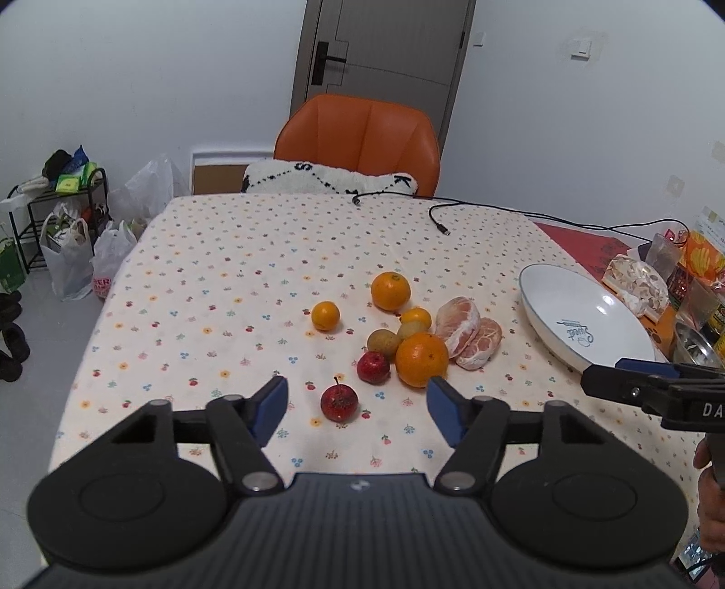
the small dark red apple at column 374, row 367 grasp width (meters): 0.025
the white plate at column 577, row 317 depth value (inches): 14.9
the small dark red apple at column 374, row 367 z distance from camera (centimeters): 25.0
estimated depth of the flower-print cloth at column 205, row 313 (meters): 0.285
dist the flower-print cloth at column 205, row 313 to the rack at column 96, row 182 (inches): 63.9
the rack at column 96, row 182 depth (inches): 48.1
